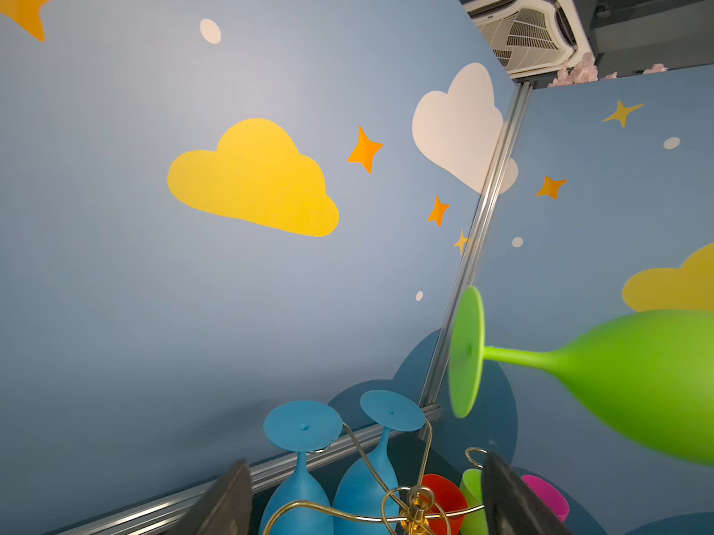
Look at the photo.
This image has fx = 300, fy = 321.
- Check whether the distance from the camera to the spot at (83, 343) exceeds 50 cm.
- Nope
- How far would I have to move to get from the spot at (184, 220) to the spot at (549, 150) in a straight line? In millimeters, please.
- distance from the spot at (184, 220) to the spot at (549, 150) is roughly 761 mm
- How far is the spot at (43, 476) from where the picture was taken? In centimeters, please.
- Measured from the camera, the spot at (43, 476) is 34.8 cm away.
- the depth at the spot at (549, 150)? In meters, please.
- The camera sees the spot at (549, 150) at a depth of 0.704 m.
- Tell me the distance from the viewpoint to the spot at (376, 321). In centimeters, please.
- In camera coordinates, the spot at (376, 321) has a depth of 64.8 cm.
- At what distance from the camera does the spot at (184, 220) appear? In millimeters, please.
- The distance between the lens and the spot at (184, 220) is 377 mm.
